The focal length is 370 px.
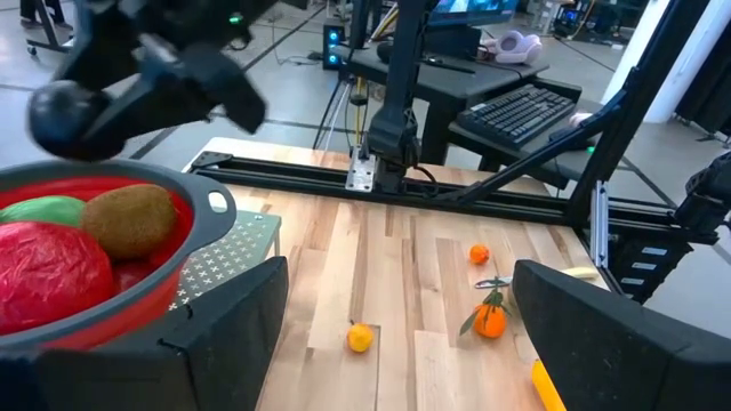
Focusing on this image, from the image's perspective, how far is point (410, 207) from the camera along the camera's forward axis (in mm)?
708

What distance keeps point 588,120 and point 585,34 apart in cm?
582.2

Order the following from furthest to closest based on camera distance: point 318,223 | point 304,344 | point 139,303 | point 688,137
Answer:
point 688,137
point 318,223
point 304,344
point 139,303

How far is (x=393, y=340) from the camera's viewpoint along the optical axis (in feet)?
1.518

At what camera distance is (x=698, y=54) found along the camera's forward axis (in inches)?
140.76

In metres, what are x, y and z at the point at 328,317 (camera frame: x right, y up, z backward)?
(-0.052, -0.142, -0.480)

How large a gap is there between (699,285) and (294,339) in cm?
236.3

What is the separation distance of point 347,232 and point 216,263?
0.297 metres

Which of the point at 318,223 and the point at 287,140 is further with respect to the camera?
the point at 287,140

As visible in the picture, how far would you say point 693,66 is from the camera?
3636mm

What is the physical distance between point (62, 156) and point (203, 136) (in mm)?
2646

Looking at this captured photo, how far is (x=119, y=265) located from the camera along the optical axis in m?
0.278

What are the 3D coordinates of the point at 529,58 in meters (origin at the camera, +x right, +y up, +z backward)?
(0.513, 0.479, -1.172)

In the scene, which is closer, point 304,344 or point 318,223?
point 304,344

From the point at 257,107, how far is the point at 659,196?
3279 millimetres

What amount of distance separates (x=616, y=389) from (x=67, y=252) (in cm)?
27.2

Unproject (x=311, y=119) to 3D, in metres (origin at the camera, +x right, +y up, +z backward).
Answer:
(-0.480, 0.748, -3.088)

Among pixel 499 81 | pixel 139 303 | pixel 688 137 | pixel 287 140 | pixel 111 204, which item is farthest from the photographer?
pixel 688 137

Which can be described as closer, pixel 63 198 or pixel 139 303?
pixel 139 303

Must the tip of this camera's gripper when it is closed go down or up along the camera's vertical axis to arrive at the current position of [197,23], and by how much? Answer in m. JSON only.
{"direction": "up", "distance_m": 0.150}

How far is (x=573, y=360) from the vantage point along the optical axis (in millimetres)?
81

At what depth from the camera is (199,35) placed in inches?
10.40

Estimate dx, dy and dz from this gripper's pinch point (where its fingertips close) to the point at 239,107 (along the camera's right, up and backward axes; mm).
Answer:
(-96, 86, -136)

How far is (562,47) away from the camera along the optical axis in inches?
199.21

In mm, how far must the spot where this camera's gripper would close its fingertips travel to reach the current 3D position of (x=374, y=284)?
435

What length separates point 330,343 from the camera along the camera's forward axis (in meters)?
0.450

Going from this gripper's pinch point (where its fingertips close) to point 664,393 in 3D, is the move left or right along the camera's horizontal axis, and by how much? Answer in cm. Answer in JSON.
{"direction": "right", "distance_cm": 3.8}
